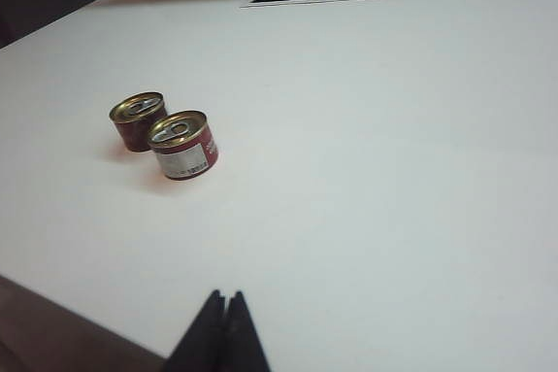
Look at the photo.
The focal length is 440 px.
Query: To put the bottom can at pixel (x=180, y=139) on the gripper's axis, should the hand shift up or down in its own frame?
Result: down
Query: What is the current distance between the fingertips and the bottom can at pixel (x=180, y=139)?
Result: 279 millimetres
